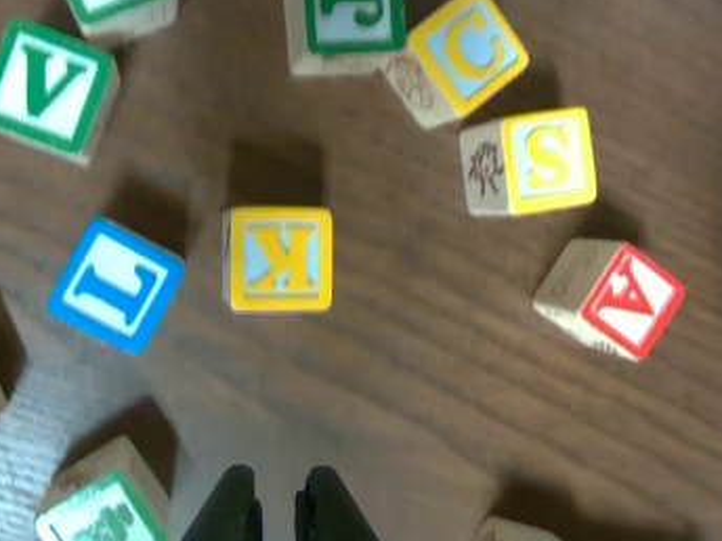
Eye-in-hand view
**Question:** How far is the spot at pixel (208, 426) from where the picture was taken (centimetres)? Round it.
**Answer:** 23 centimetres

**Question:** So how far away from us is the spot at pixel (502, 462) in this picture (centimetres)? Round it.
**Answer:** 26 centimetres

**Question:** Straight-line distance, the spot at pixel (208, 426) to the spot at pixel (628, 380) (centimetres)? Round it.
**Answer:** 16 centimetres

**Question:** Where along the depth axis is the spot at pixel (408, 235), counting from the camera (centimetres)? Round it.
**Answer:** 24 centimetres

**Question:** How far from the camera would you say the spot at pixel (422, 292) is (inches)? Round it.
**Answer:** 10 inches

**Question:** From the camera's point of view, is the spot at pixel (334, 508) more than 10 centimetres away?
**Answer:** no

